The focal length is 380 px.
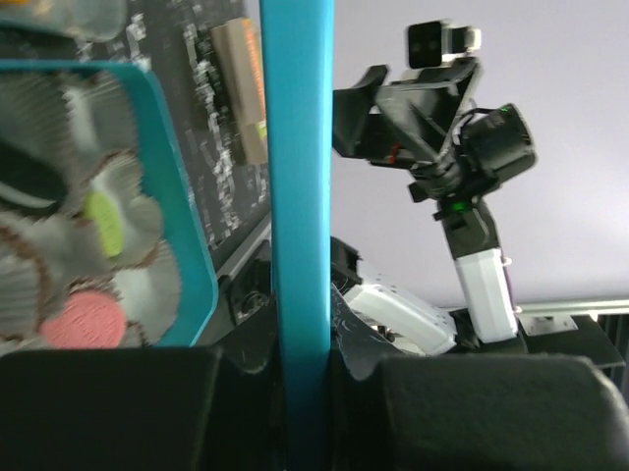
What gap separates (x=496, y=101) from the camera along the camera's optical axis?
71.5 centimetres

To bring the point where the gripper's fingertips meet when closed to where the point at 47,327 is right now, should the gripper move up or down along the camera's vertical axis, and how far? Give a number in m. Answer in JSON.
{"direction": "down", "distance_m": 0.026}

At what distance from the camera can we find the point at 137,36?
334mm

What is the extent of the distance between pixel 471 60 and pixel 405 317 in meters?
0.347

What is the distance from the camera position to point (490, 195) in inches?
30.76

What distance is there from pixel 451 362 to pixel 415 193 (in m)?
0.438

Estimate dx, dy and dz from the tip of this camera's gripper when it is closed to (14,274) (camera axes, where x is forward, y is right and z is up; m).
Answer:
(0.032, -0.142, 0.003)

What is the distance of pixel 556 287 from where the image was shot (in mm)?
836

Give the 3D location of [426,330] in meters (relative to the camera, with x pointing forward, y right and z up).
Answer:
(0.559, 0.161, -0.133)

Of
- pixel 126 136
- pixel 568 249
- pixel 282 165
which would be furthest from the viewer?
pixel 568 249

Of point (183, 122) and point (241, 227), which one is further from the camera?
point (241, 227)

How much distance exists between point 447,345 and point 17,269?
0.532 m

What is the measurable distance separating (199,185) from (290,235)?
1.257 feet

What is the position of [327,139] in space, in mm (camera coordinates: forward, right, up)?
(68, 2, 18)

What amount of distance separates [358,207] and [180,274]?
558 mm

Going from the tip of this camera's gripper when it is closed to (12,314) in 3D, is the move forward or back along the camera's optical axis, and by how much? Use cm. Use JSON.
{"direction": "forward", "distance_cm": 2.9}

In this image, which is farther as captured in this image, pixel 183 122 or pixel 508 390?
pixel 183 122

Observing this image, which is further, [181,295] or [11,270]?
[181,295]

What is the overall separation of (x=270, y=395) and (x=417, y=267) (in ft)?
2.659

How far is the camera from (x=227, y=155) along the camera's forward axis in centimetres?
52.2

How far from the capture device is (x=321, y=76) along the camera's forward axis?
0.210ft

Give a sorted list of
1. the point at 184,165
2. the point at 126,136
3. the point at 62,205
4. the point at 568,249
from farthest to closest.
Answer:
the point at 568,249 > the point at 184,165 > the point at 126,136 > the point at 62,205

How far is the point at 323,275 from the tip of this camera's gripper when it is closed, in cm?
7.4

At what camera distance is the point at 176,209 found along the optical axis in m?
0.288

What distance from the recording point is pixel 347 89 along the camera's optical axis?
34.1 centimetres

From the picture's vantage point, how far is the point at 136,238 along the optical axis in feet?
0.908

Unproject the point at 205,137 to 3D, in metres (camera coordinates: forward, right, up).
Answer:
(0.459, -0.132, 0.122)
